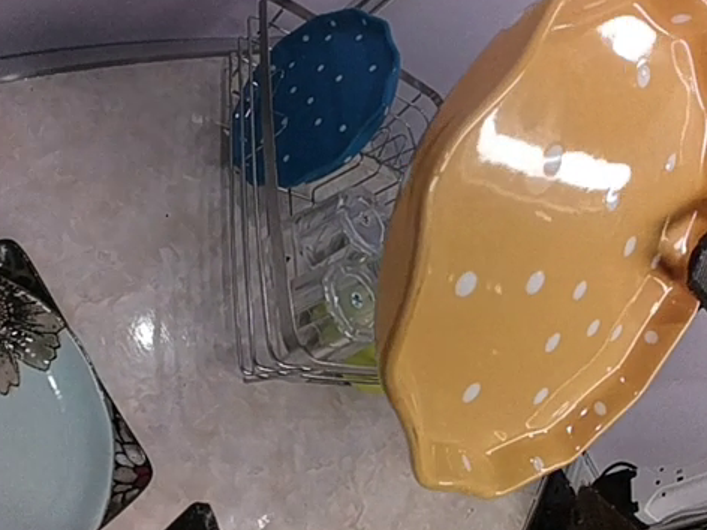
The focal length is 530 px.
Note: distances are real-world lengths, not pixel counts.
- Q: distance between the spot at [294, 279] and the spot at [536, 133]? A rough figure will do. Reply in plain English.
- The distance is about 29 centimeters.
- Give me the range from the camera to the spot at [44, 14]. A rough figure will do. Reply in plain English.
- Around 37 centimeters.
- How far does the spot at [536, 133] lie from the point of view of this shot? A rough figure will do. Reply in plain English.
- It's roughly 13 centimeters from the lens.
